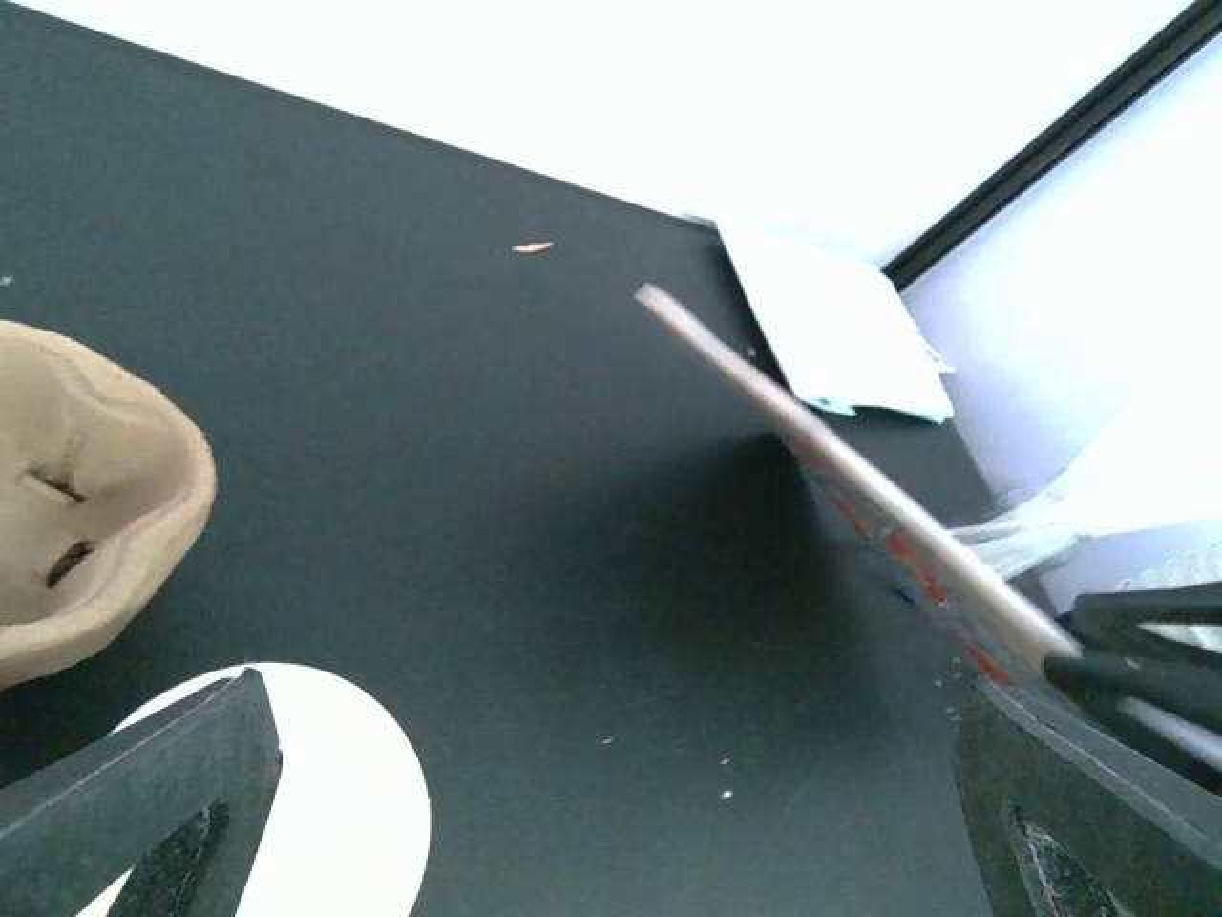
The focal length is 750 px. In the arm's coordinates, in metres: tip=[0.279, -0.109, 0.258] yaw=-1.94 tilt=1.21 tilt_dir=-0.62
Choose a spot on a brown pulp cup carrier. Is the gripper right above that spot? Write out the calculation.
Brown pulp cup carrier: pixel (107, 472)
Where the gripper would land: (279, 904)
Offset right in the image ≈ -0.092 m
Offset up in the image ≈ 0.134 m
Image right, in the arm's axes = (cos(yaw), sin(yaw)) = (cos(-1.94), sin(-1.94)) = (-0.361, -0.933)
Image up, in the arm's axes = (-sin(yaw), cos(yaw)) = (0.933, -0.361)
Move = offset right · image right + offset up · image up = -0.092 · (-0.361, -0.933) + 0.134 · (0.933, -0.361) = (0.158, 0.037) m
Goal = tip + move = (0.279, -0.109) + (0.158, 0.037) = (0.437, -0.072) m
Distance to move = √(0.158² + 0.037²) = 0.162 m
Lined up (within 0.02 m)? 0.162 ≥ 0.02, so no
